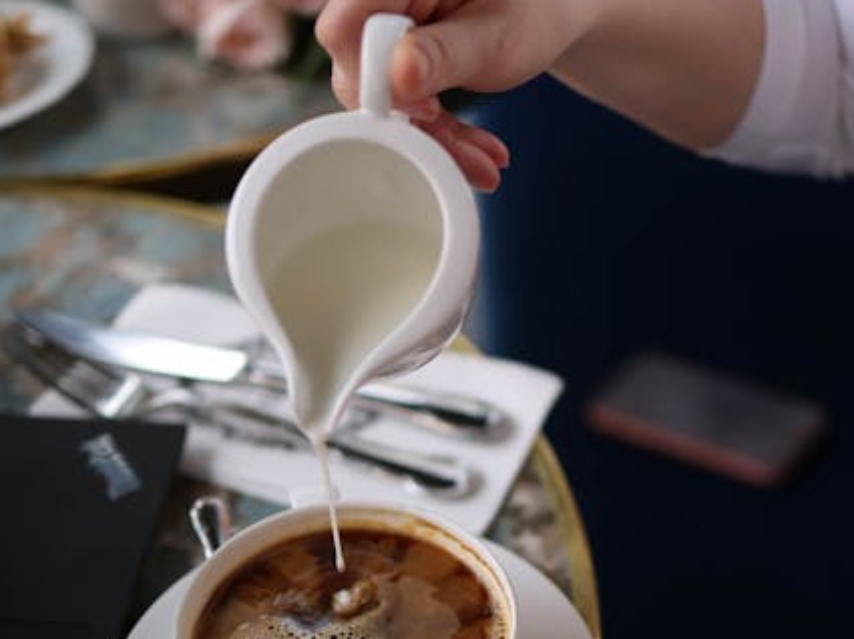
What size is the knife located at (248, 370) along its longest edge?
A: 19.6cm
B: 13.0cm
Answer:
A
how long the fork located at (224, 414) in real life
A: 5.6cm
B: 19.1cm
C: 10.4cm
D: 3.1cm
Answer:
B
